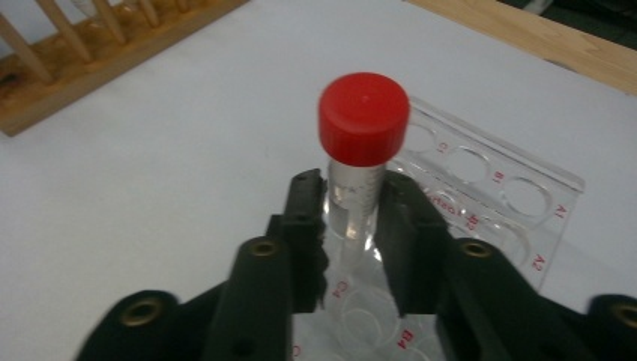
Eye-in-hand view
How wide is the red cap, for grasping purposes? Answer in a sentence.
=> The real-world width of the red cap is close to 0.6 inches.
What's the distance from my viewpoint to the red cap? Answer in a sentence.
=> As far as I can tell, the red cap is 2.3 inches from the camera.
